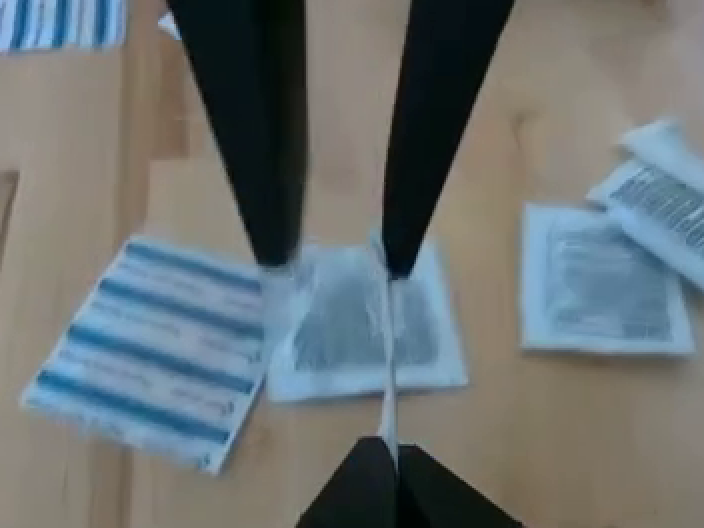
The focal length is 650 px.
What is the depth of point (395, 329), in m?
0.19
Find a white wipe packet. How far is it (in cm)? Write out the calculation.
Location: (603, 299)
Edge pixels: (523, 277), (679, 282)
Apparent span = sqrt((679 - 523)^2 + (282 - 277)^2) = 156 px
Physical span ≈ 4.8 cm
Depth = focal length * physical span / apparent span = 650 * 4.8 / 156 = 20.0 cm
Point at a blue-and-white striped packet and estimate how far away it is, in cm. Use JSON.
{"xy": [35, 33], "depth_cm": 25.6}
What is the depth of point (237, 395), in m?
0.18
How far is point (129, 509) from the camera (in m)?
0.16
